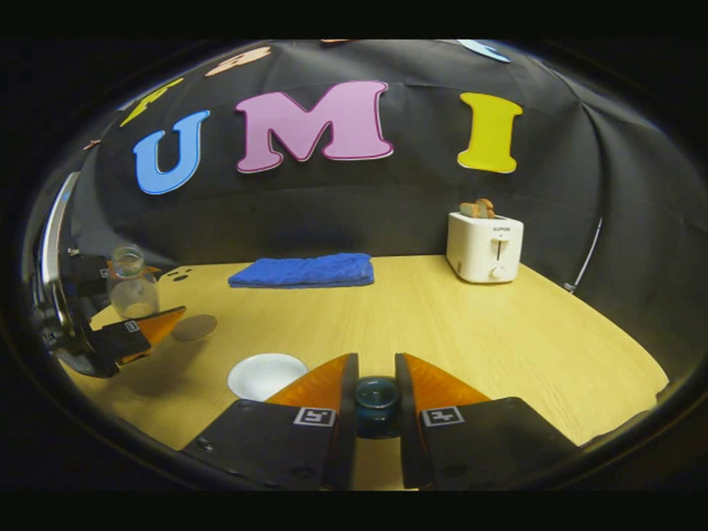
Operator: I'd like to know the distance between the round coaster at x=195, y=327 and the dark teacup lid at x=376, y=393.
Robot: approximately 0.377 m
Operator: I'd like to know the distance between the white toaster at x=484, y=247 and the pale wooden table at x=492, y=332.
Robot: approximately 0.193 m
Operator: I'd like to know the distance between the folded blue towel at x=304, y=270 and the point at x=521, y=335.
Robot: approximately 0.461 m
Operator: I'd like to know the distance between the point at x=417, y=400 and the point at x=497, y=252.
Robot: approximately 0.396 m
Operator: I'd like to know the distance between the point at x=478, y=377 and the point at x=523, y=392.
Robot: approximately 0.065 m
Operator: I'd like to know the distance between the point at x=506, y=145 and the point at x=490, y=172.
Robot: approximately 0.119 m
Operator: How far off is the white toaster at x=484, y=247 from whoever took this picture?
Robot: approximately 0.371 m
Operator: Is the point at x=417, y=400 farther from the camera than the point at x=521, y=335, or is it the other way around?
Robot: the point at x=521, y=335
